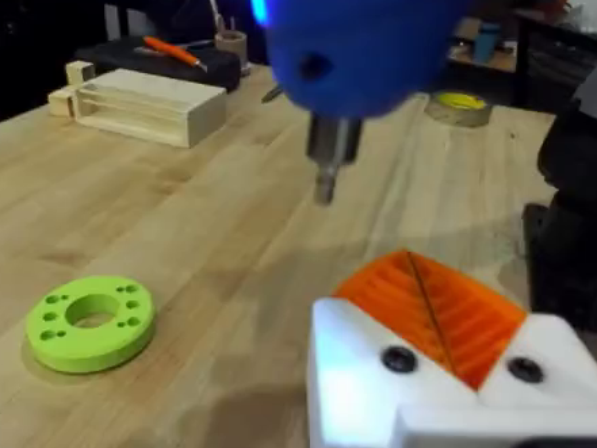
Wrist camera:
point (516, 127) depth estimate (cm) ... 82
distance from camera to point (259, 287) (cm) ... 43
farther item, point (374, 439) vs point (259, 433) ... point (259, 433)
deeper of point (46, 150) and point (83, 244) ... point (46, 150)
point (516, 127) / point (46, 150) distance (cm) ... 71
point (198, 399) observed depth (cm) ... 33
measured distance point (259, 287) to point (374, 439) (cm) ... 34
